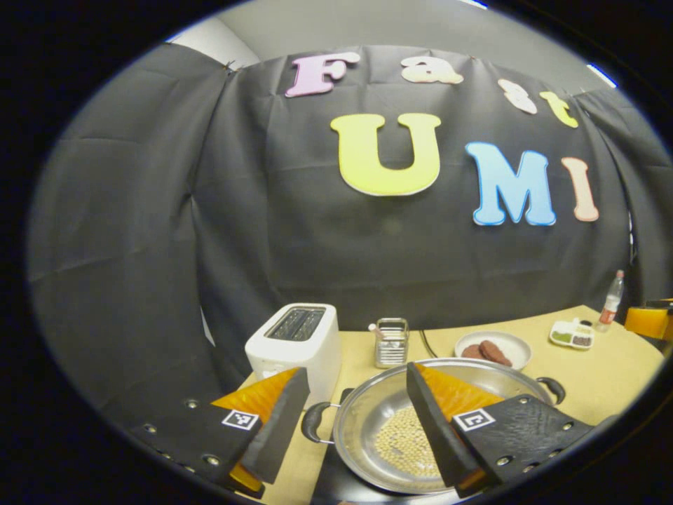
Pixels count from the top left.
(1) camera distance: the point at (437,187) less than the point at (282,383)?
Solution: no
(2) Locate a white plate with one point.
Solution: (519,352)
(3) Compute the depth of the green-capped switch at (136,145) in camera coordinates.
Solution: no green-capped switch in view
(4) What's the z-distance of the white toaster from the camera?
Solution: 33.6 centimetres
